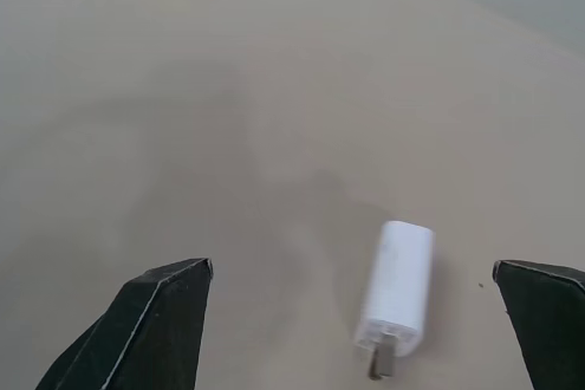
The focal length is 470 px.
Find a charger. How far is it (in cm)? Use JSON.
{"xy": [396, 298], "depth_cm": 17.3}
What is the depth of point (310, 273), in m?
0.21
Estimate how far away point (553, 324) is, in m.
0.08
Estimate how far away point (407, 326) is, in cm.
16.8
